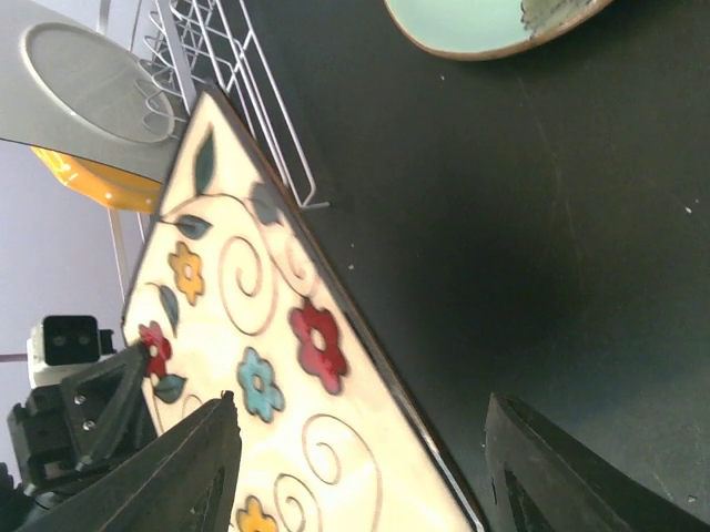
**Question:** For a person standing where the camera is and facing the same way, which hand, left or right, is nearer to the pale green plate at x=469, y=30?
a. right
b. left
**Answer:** a. right

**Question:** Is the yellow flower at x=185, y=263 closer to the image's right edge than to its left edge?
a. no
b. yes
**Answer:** a. no

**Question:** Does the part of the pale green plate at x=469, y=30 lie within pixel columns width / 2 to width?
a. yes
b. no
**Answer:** a. yes

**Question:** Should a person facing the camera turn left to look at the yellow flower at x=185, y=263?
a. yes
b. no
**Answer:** b. no

